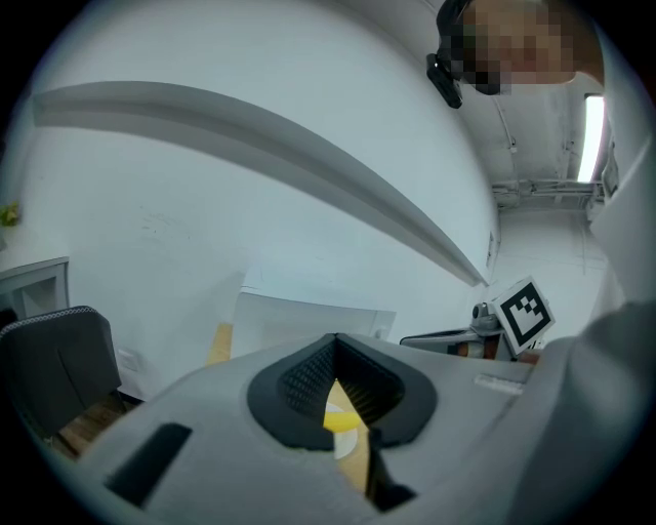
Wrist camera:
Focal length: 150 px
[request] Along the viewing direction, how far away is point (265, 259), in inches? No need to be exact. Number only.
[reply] 23
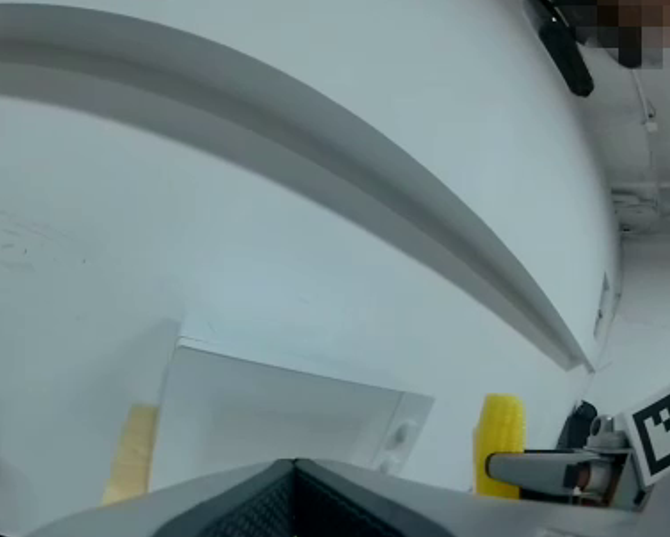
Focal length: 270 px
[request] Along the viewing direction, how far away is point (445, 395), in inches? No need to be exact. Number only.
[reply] 40
